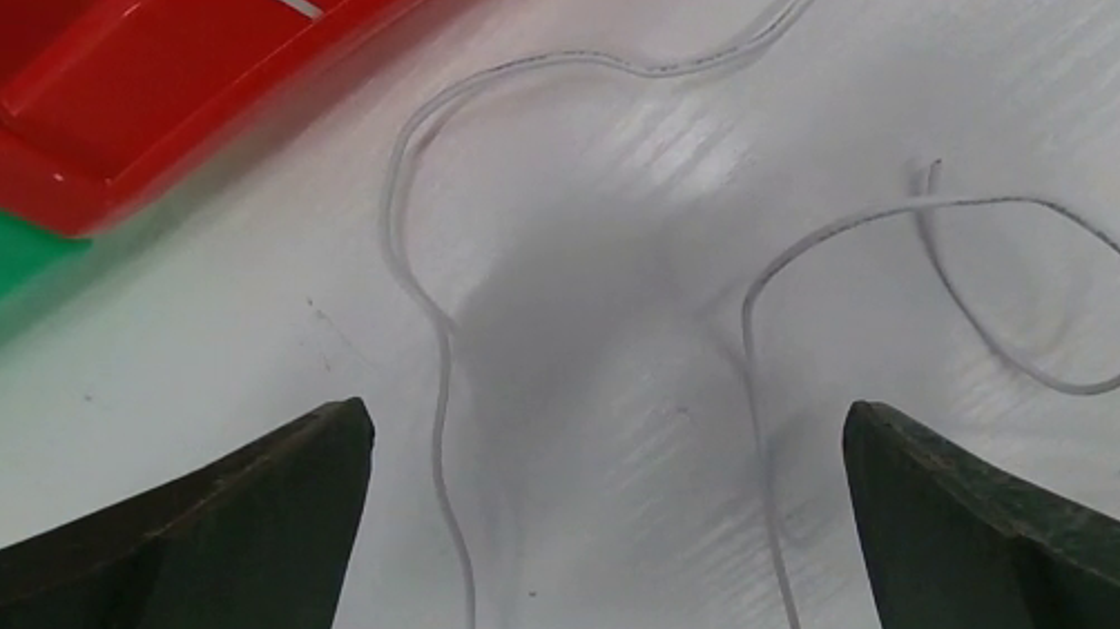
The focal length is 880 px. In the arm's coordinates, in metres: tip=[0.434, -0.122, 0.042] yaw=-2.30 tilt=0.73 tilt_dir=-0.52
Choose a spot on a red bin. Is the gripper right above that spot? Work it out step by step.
Red bin: at (94, 47)
Going straight down, the gripper lands at: (633, 382)
Error right in the image: about -0.072 m
Error up in the image: about 0.061 m
Image right, in the arm's axes = (cos(yaw), sin(yaw)) = (cos(-2.30), sin(-2.30)) = (-0.666, -0.746)
Image up, in the arm's axes = (-sin(yaw), cos(yaw)) = (0.746, -0.666)
Move = error right * image right + error up * image up = -0.072 * (-0.666, -0.746) + 0.061 * (0.746, -0.666) = (0.093, 0.013) m
Goal = tip + move = (0.434, -0.122) + (0.093, 0.013) = (0.527, -0.109) m
Length of the move = sqrt(0.093^2 + 0.013^2) = 0.094 m
Lined up (within 0.02 m)? 0.094 >= 0.02, so no
